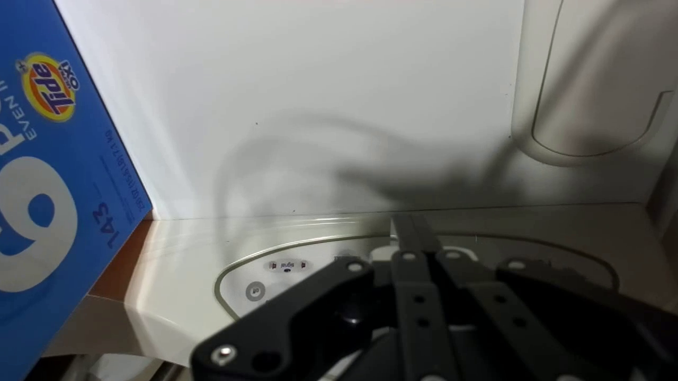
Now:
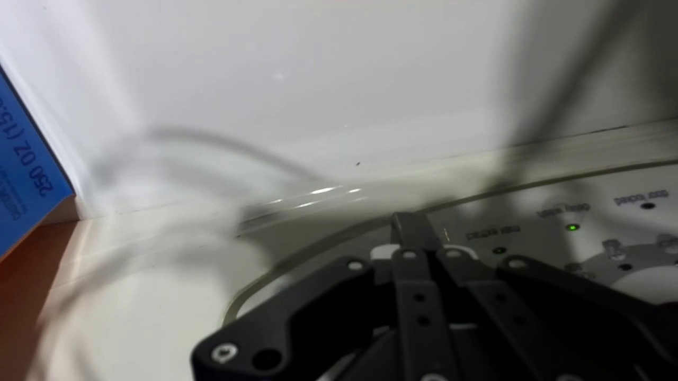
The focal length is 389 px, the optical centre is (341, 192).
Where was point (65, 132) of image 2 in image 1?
[152, 181]
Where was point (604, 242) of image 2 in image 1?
hidden
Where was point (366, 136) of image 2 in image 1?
[299, 198]
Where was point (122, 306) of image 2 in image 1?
[172, 267]
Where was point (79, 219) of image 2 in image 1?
[153, 219]
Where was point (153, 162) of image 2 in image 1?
[192, 198]
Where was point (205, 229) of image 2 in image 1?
[214, 234]
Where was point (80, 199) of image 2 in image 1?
[154, 210]
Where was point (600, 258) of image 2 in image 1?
hidden
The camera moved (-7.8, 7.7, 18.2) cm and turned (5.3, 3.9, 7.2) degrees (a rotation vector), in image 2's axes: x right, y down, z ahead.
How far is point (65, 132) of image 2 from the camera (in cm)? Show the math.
Match in image 1: (152, 181)
Lens distortion: small
Corrected for the turn = (152, 181) rotated by (-5.3, -3.9, -7.2) degrees = (120, 244)
Parallax in y = 244 - 132 = 112 px
Pixels from centre = 244 - 192 = 52 px
Depth = (focal length * move down - pixels from centre * move ahead) / parallax = (389 * 7.7 - 52 * 18.2) / 112 = (2995.3 - 946.4) / 112 = 2048.9 / 112 = 18.3 cm
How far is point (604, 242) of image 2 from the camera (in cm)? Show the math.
Match in image 1: hidden, so can't triangulate
Estimated depth ~ 17.1 cm
